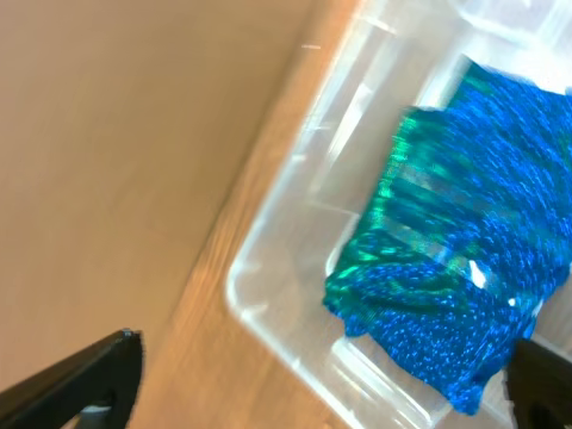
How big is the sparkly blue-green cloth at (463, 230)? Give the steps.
Physical span ≈ 23.2 cm
Opposite edges: (381, 345), (561, 94)
Apparent span = √((561 − 381)² + (345 − 94)²) = 309 px
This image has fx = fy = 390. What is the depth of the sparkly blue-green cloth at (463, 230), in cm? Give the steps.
Depth = focal length × physical span ÷ apparent span = 390 × 23.2 ÷ 309 = 29.3 cm
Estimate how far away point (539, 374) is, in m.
0.080
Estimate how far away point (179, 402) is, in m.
0.532
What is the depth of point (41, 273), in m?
0.359
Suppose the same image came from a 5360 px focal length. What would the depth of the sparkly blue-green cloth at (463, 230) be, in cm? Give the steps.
Depth = focal length × physical span ÷ apparent span = 5360 × 23.2 ÷ 309 = 402.4 cm
